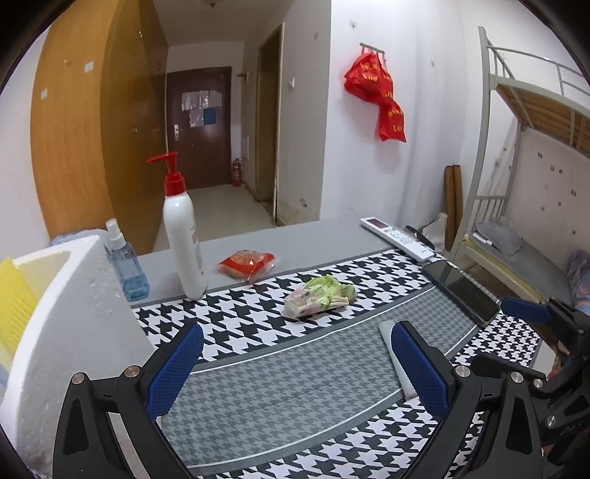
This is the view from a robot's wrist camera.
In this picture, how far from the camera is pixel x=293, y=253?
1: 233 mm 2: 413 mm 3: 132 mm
2
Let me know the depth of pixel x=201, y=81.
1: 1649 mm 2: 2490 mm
2
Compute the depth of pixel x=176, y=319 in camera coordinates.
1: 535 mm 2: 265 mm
2
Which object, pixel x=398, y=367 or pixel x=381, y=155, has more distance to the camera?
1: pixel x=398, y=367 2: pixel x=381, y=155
2
